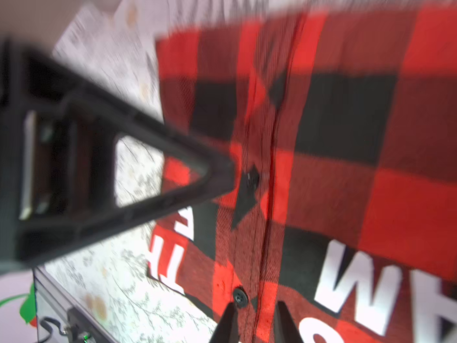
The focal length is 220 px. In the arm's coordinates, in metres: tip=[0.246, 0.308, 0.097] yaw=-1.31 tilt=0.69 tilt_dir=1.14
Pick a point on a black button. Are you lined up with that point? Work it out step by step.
Black button: at (241, 299)
Going straight down, the gripper lands at: (291, 278)
Gap right in the image ~ -0.034 m
Gap up in the image ~ -0.019 m
Image right, in the arm's axes = (cos(yaw), sin(yaw)) = (cos(-1.31), sin(-1.31)) = (0.258, -0.966)
Image up, in the arm's axes = (-sin(yaw), cos(yaw)) = (0.966, 0.258)
Move = gap right * image right + gap up * image up = -0.034 * (0.258, -0.966) + (-0.019) * (0.966, 0.258) = (-0.027, 0.028) m
Target = tip + move = (0.246, 0.308) + (-0.027, 0.028) = (0.219, 0.336) m
Distance to move = sqrt((-0.027)**2 + 0.028**2) = 0.039 m
Lined up (within 0.02 m)? 0.039 >= 0.02, so no
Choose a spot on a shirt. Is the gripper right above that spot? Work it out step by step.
Shirt: at (388, 123)
Going straight down, the gripper lands at: (291, 278)
Gap right in the image ~ 0.047 m
Gap up in the image ~ 0.079 m
Image right, in the arm's axes = (cos(yaw), sin(yaw)) = (cos(-1.31), sin(-1.31)) = (0.258, -0.966)
Image up, in the arm's axes = (-sin(yaw), cos(yaw)) = (0.966, 0.258)
Move = gap right * image right + gap up * image up = 0.047 * (0.258, -0.966) + 0.079 * (0.966, 0.258) = (0.088, -0.025) m
Target = tip + move = (0.246, 0.308) + (0.088, -0.025) = (0.334, 0.283) m
Distance to move = sqrt(0.088**2 + (-0.025)**2) = 0.091 m
Lined up (within 0.02 m)? 0.091 >= 0.02, so no
